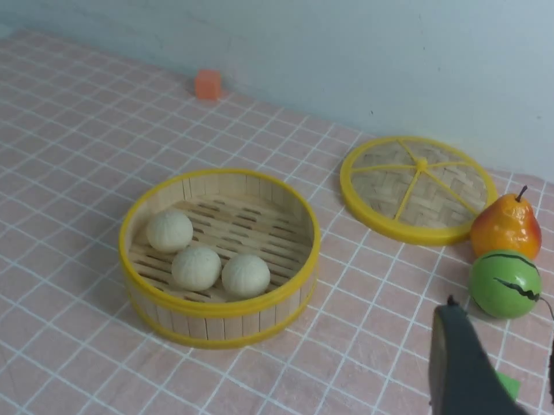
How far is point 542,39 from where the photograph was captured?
66.5 centimetres

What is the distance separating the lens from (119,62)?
1029mm

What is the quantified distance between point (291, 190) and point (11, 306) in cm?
34.1

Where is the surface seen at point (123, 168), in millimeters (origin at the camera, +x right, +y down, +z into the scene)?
(-225, -58, 786)

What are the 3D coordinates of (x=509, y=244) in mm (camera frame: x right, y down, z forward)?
(272, 43, 599)

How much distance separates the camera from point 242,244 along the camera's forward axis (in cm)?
63.3

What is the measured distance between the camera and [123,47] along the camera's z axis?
1.033 meters

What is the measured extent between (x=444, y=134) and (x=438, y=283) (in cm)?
28.3

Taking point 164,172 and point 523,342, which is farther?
point 164,172

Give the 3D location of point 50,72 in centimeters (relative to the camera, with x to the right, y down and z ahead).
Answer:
(-41.3, -24.7, 99.1)

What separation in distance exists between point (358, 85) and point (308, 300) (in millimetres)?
397

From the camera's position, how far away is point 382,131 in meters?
0.860

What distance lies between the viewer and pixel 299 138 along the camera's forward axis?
0.854 m

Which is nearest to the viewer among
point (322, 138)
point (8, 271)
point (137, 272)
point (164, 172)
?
point (137, 272)

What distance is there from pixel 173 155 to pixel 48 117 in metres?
0.235

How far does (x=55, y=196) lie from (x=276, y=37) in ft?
1.363

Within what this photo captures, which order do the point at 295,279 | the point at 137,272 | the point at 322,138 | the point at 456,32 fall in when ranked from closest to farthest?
the point at 295,279, the point at 137,272, the point at 456,32, the point at 322,138

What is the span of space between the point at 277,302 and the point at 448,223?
280 millimetres

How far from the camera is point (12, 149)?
81.3cm

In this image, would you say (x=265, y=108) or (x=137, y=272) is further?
(x=265, y=108)

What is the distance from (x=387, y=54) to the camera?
77.8 centimetres

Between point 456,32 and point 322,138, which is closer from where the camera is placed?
point 456,32

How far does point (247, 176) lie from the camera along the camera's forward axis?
2.223 ft
